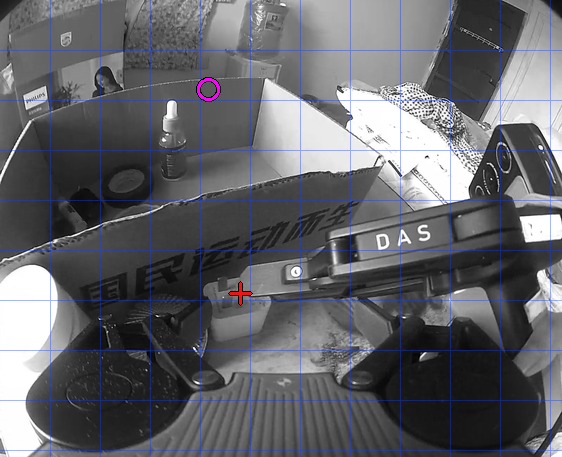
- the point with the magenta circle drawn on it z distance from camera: 292 mm
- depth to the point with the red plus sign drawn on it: 175 mm
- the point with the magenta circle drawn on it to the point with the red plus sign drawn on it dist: 270 mm
